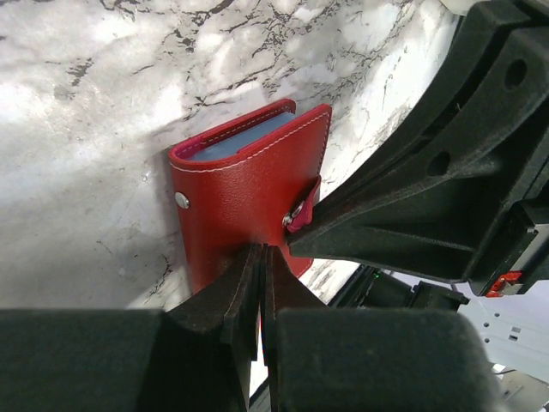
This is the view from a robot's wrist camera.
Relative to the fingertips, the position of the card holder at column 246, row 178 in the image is higher.
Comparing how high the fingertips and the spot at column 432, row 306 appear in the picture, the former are higher.
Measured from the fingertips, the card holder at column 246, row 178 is 4.2 centimeters away.
